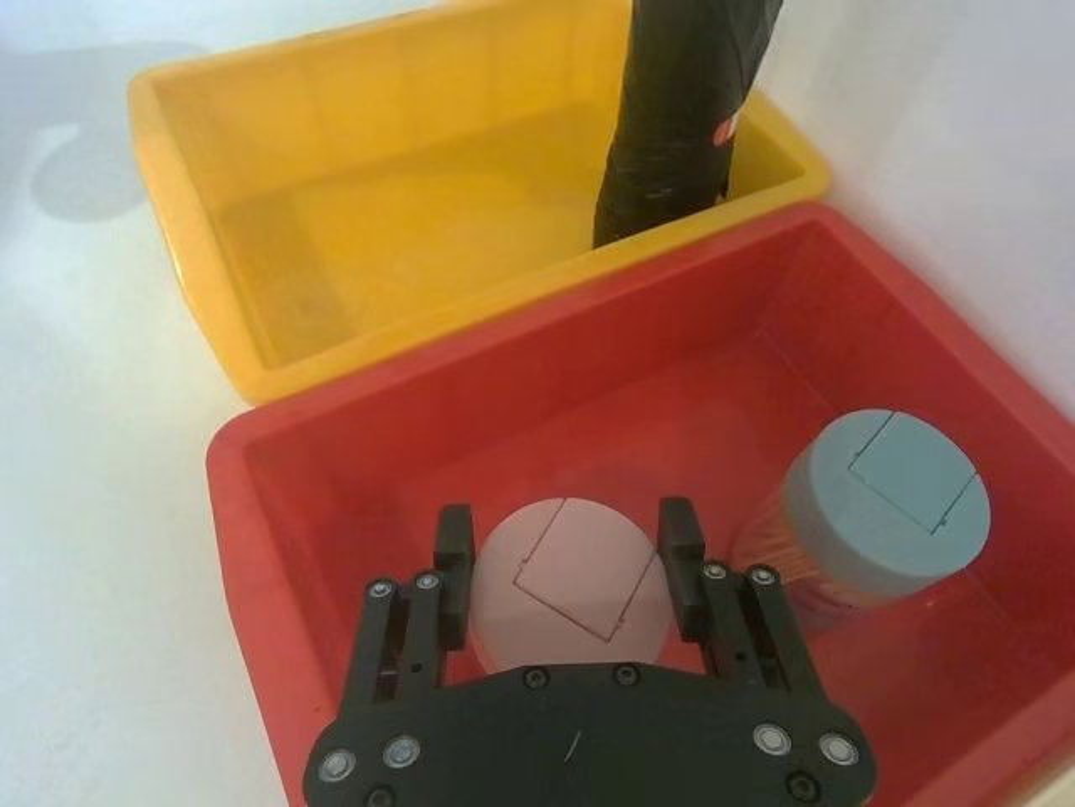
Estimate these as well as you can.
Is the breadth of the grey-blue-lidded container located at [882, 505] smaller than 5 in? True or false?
True

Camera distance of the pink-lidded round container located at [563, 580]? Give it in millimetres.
162 mm

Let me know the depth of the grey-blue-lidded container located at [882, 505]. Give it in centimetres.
17.3 cm

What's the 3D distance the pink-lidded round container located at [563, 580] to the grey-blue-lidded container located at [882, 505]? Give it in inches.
3.4 in

